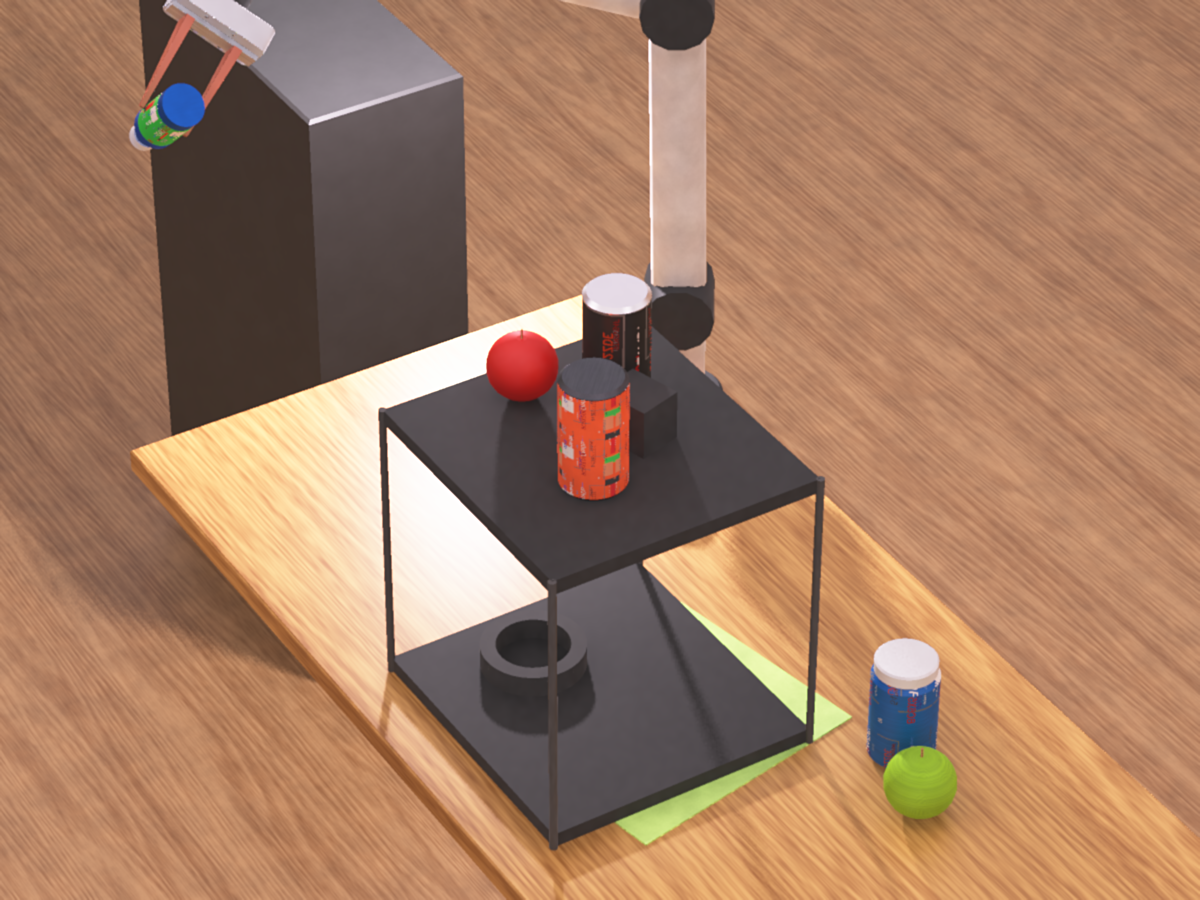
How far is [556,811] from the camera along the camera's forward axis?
3.824 metres

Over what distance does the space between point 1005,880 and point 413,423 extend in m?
0.708

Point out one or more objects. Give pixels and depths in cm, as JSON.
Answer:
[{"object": "jar", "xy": [903, 699], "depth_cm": 388.6}]

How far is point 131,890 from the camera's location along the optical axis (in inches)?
201.53

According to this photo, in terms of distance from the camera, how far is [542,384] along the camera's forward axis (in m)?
3.856

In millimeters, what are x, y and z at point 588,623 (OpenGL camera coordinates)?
(-12, -176, -4102)

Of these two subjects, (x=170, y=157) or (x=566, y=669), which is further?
(x=170, y=157)

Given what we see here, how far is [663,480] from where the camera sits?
3786 millimetres

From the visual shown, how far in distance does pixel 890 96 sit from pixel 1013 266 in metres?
0.525

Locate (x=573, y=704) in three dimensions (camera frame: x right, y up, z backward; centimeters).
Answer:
(-2.6, -25.1, -400.0)

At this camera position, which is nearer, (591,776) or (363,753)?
(591,776)

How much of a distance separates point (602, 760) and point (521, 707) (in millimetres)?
113

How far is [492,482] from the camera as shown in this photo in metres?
3.782

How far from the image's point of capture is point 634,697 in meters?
4.008

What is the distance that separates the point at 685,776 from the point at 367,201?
132.4 centimetres

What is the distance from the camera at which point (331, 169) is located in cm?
496.3

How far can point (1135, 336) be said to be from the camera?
610.7 cm

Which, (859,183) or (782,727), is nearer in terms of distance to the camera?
(782,727)
